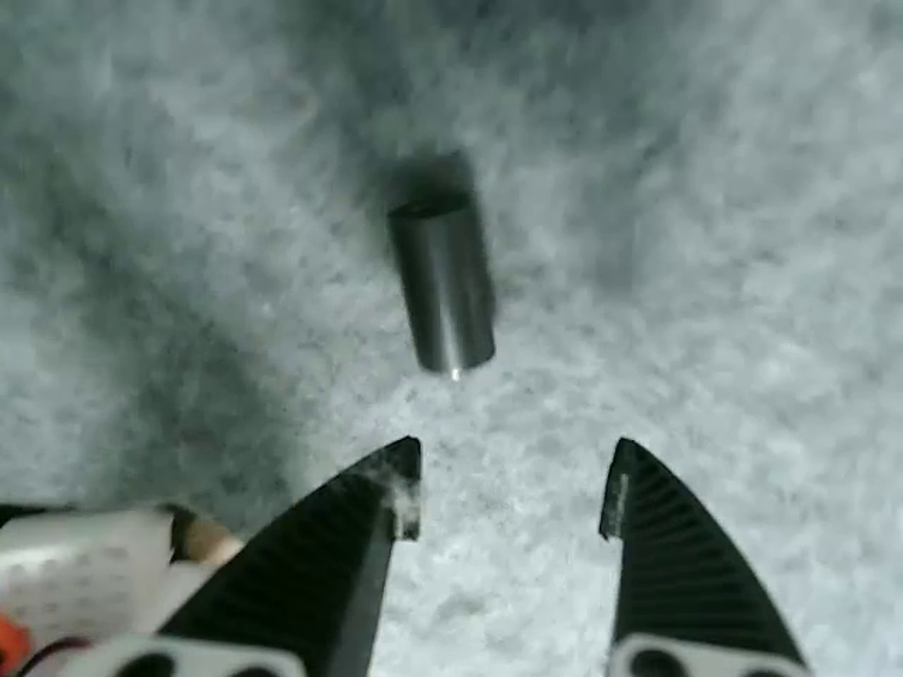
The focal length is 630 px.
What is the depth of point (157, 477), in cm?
17.2
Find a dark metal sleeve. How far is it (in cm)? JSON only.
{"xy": [440, 282], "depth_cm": 13.4}
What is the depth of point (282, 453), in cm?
16.4
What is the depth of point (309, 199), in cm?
13.9
